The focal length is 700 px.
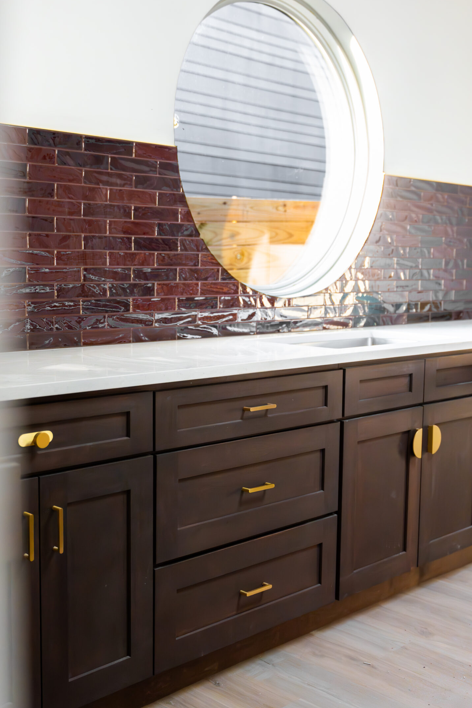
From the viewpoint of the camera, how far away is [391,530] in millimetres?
2476

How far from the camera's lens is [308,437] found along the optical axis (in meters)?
2.15

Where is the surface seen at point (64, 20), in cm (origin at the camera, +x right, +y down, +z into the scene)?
(-52, -101, 210)

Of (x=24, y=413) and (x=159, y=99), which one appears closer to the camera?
(x=24, y=413)

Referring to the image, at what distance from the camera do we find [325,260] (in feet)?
10.8

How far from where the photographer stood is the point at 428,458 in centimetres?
258

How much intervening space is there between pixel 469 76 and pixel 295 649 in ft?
9.61

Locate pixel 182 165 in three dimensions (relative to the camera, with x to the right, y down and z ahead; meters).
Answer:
(-0.21, -0.72, 2.69)

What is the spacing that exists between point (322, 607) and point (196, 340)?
3.28ft

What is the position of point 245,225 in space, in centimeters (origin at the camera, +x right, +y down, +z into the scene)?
(4, -55, 298)

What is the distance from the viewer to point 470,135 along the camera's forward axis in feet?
12.1

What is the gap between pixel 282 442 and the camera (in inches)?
81.7

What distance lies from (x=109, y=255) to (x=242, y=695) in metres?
1.37

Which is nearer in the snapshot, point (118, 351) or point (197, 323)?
point (118, 351)

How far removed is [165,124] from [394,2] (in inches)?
58.3

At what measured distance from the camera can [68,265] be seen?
2.18 metres

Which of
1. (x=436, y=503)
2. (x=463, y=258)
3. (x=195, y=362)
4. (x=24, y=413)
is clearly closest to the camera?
(x=24, y=413)

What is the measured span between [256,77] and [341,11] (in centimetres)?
45

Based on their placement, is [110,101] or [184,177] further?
[184,177]

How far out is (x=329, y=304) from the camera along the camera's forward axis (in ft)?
10.2

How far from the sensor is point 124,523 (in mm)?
1714

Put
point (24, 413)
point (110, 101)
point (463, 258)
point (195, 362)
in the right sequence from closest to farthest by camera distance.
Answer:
point (24, 413)
point (195, 362)
point (110, 101)
point (463, 258)

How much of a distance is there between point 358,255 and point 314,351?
1.16 meters
